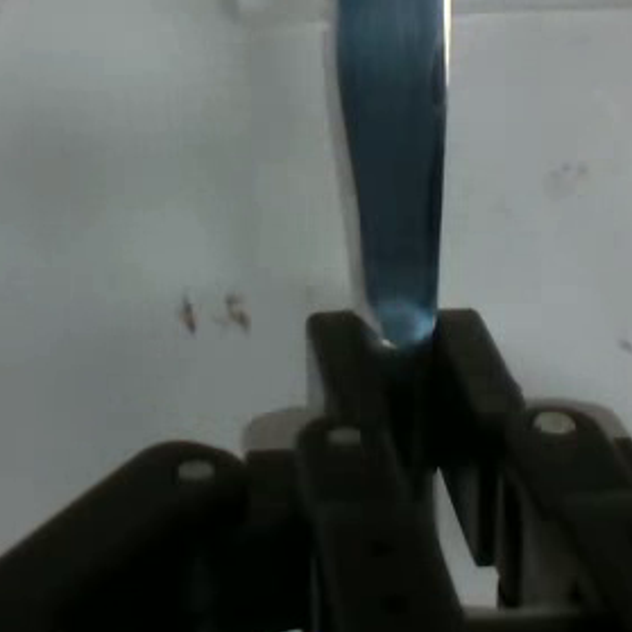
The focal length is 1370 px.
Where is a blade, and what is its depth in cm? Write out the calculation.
Position in the image: (393, 3)
Edges: (334, 16), (447, 16)
Size in the image = 447 - 334 = 113 px
Actual size ≈ 1.4 cm
Distance from the camera = focal length · actual size / size in the image = 1370 · 1.4 / 113 = 17.0 cm
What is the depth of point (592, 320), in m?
0.244
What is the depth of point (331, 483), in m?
0.135
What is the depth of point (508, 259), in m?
0.247
